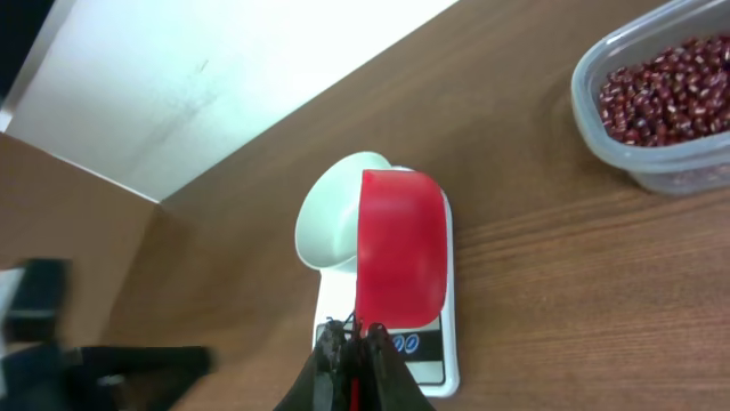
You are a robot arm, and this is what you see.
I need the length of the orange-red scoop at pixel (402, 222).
I make the orange-red scoop at pixel (402, 222) about 1.9 inches.
